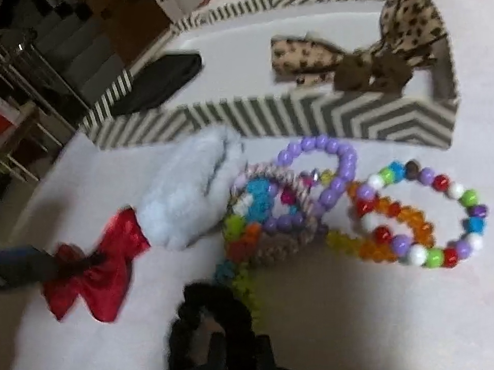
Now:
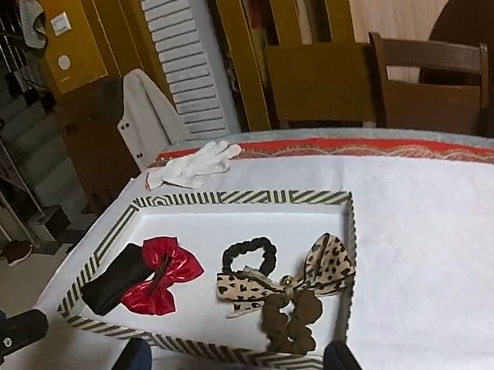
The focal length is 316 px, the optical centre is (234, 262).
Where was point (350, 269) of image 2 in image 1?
[442, 29]
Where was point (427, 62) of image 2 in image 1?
out of view
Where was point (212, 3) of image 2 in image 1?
out of view
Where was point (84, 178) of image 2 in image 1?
[126, 57]
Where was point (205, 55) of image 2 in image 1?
out of view
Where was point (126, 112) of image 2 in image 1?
out of view
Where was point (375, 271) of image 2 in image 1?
[467, 59]
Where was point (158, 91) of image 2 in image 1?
out of view
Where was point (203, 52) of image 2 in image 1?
out of view
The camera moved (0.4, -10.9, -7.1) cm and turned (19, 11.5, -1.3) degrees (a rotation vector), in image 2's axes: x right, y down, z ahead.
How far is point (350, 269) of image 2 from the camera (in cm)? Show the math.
Same point in image 1: (442, 29)
Lens distortion: too large to triangulate
Depth ~ 27.8 cm
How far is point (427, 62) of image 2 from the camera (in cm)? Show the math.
Same point in image 1: out of view, so can't triangulate
Depth ~ 65.8 cm
